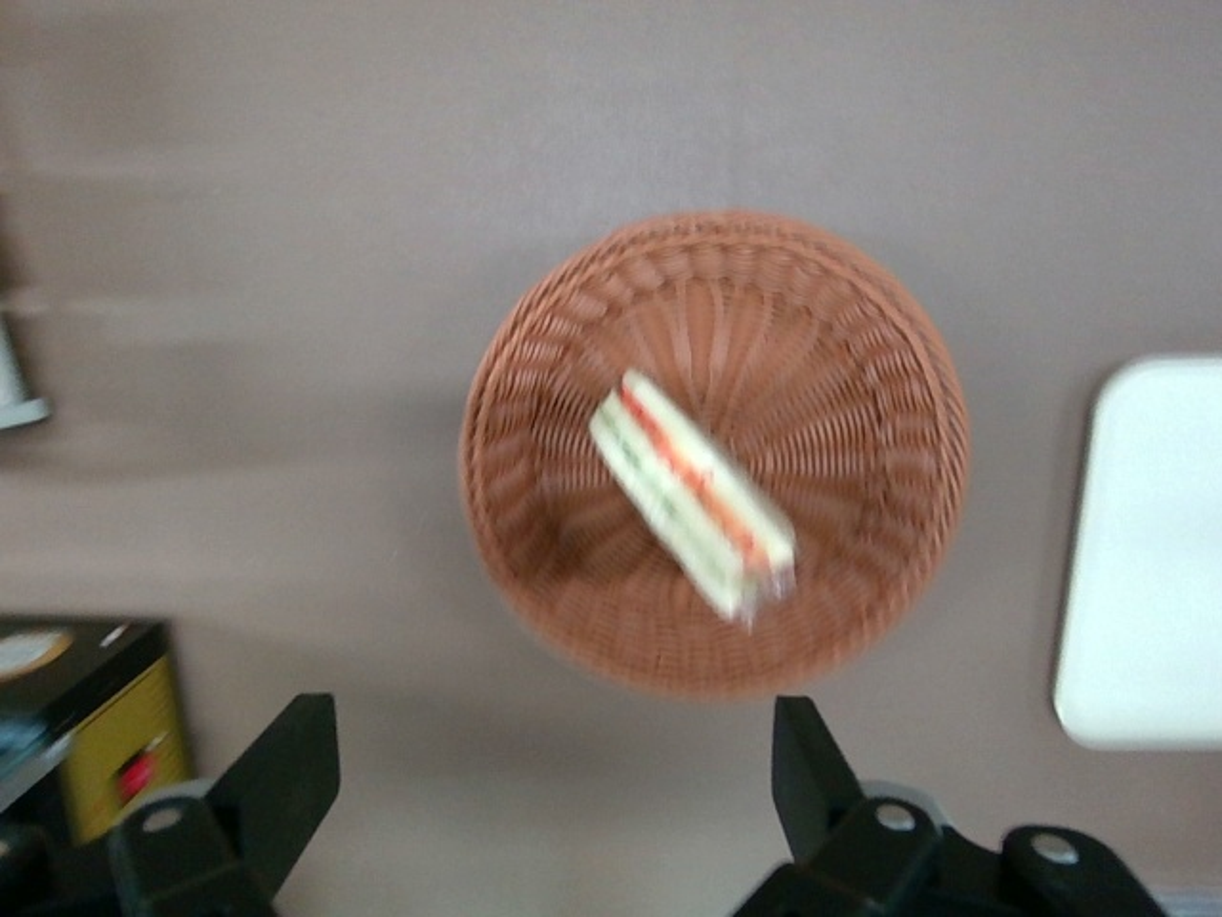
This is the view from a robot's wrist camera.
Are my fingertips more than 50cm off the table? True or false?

false

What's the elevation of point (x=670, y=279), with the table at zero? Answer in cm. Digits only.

2.0

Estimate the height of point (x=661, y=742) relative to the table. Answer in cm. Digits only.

0.0

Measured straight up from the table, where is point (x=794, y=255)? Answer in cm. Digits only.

5.2

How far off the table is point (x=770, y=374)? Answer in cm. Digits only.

1.5

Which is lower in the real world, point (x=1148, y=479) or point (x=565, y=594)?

point (x=1148, y=479)

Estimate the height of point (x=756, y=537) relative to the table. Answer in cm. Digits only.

12.0

